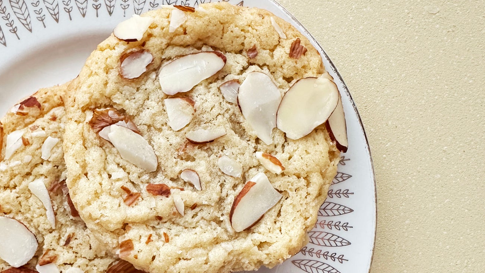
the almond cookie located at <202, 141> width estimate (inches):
3
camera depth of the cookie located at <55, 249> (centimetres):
23
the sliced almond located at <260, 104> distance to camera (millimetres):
225
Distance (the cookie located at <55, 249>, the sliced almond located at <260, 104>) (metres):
0.08
